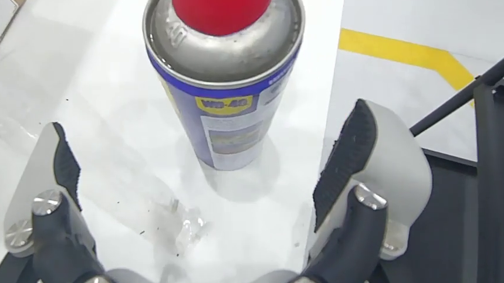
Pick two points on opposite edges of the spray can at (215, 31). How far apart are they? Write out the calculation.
True size ~ 6.3 cm
Opposite edges: (148, 53), (301, 4)
Size in the image = sqrt((301 - 148)**2 + (53 - 4)**2) = 161 px
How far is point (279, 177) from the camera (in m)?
0.23
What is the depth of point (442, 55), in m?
0.98
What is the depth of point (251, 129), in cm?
14.8
